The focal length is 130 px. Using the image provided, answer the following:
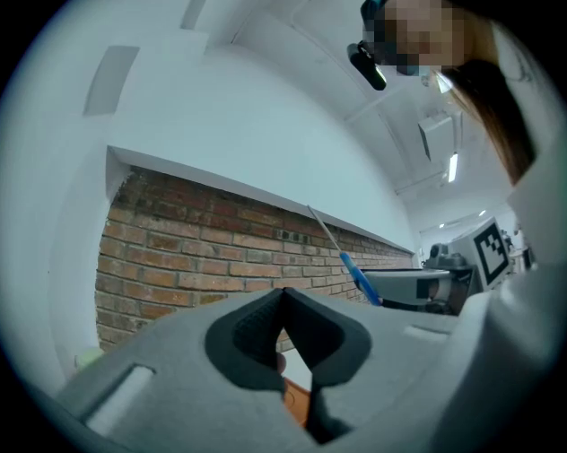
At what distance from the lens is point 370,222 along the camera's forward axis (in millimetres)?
1049

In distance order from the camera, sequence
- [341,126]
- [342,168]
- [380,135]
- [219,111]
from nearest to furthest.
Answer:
[219,111], [342,168], [341,126], [380,135]

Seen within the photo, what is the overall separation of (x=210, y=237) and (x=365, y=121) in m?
2.56

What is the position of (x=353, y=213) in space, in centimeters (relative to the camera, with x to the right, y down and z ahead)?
(47.1, -8.4, 85.7)

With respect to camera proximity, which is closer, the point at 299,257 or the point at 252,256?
the point at 252,256

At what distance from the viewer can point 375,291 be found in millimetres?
117

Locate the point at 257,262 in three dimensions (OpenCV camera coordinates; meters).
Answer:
(-0.107, 0.151, 0.555)

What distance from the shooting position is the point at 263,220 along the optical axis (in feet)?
2.03

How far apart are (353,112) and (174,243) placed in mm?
2534

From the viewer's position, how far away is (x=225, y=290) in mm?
453

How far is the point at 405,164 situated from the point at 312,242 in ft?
10.27

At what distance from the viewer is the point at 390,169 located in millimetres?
2419

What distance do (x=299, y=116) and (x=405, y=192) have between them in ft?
12.15

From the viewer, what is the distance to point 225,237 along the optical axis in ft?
1.65

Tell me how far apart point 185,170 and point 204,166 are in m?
0.07

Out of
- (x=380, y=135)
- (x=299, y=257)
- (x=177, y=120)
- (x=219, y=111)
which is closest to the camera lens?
(x=177, y=120)

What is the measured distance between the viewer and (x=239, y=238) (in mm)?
534

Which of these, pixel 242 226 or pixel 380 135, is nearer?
pixel 242 226

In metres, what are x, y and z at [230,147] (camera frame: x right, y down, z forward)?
(-0.195, -0.288, 0.434)

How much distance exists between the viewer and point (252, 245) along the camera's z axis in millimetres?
560

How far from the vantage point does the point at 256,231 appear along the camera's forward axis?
0.58 metres

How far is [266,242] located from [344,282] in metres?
0.64
